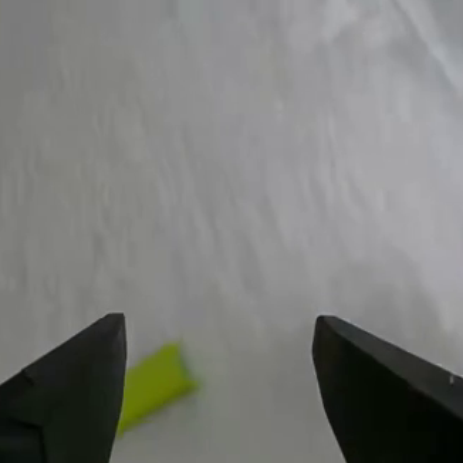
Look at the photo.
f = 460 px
the lime green block @ <159, 382> left-right relation to gripper: left
forward reach from the fingertips to the lime green block @ <159, 382> (inches): 3.9
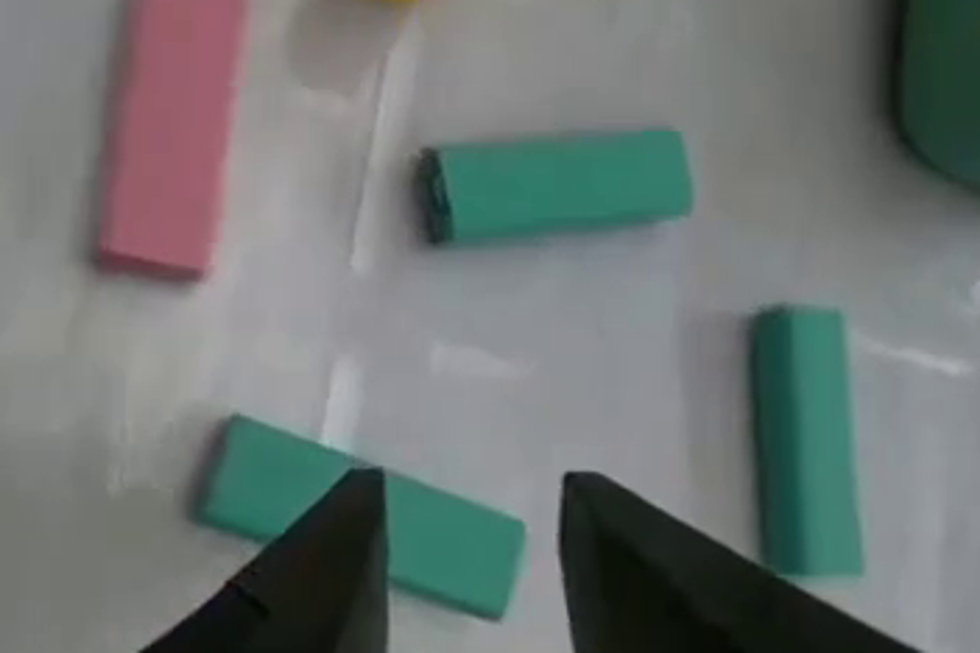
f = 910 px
the teal block @ <811, 542> left-right relation to gripper: right
forward reach from the fingertips to the teal block @ <811, 542> (inches): 4.6
